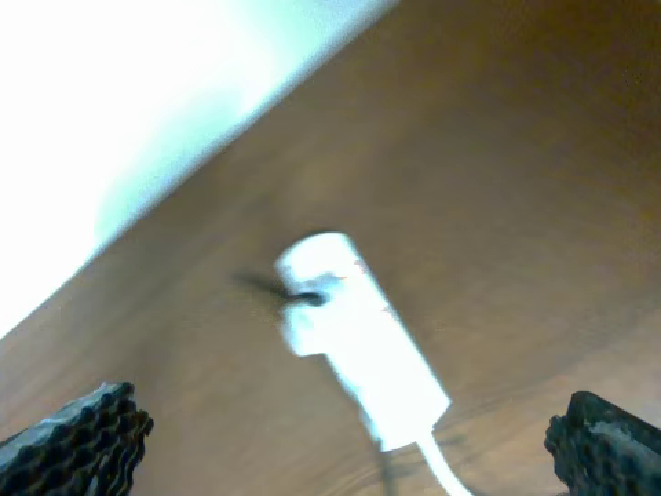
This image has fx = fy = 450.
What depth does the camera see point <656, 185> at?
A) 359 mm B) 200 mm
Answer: A
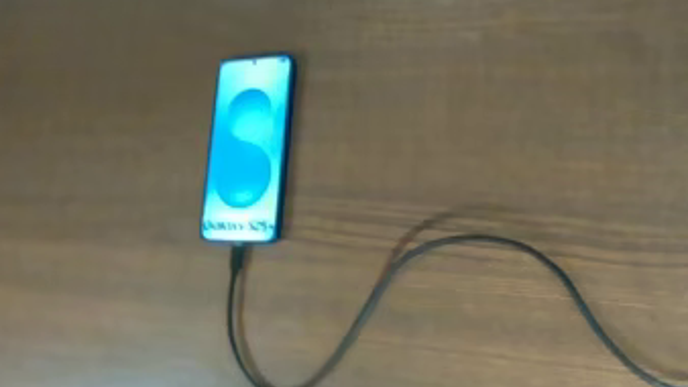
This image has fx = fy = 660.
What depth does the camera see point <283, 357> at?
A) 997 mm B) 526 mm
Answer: B
